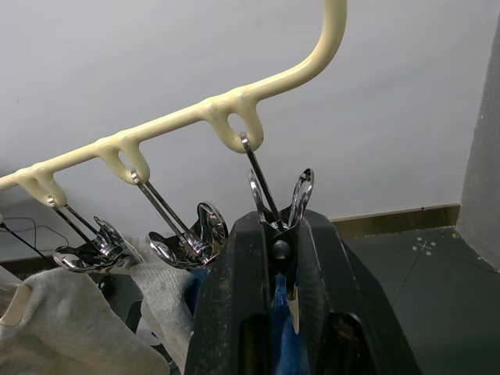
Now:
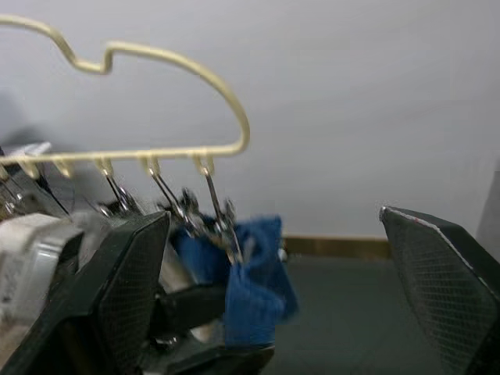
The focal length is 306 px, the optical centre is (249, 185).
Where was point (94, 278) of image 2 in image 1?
on the gripper
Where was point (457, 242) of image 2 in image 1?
on the gripper
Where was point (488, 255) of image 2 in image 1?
on the gripper
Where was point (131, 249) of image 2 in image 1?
on the gripper
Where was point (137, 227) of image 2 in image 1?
on the gripper
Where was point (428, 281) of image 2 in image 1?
on the gripper
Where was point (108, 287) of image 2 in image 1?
on the gripper
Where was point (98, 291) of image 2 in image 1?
on the gripper
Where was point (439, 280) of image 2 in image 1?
on the gripper
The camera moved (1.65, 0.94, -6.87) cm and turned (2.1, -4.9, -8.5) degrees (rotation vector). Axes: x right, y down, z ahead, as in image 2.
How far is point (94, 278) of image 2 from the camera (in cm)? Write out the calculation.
In image 1: it moves with the camera, so can't triangulate
Estimated depth: about 6.6 cm
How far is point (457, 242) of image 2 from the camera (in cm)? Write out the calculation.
In image 1: it moves with the camera, so can't triangulate
Estimated depth: about 7.2 cm
